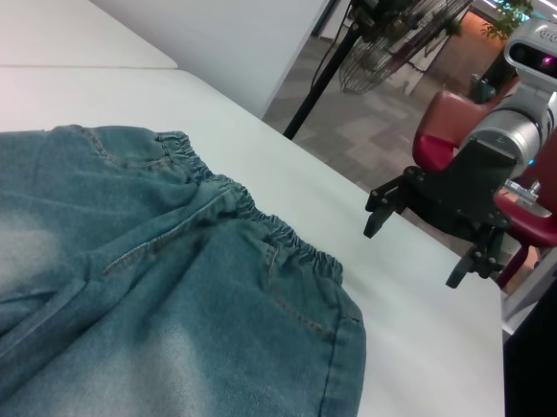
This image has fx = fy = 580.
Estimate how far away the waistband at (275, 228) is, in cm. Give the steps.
Physical size ≈ 21.5 cm
Edges: (161, 133), (341, 282)
Apparent size = √((341 − 161)² + (282 − 133)²) = 234 px
Distance from the camera = focal length × physical size ÷ apparent size = 580 × 21.5 ÷ 234 = 53.3 cm
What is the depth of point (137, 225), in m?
0.446
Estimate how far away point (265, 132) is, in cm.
87.6
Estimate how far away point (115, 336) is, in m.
0.326
